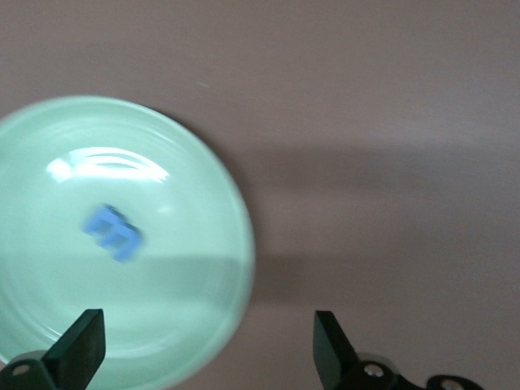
from the fingertips, is the green plate at <23, 267> under 90 millimetres away
[1] No [2] Yes
Answer:
1
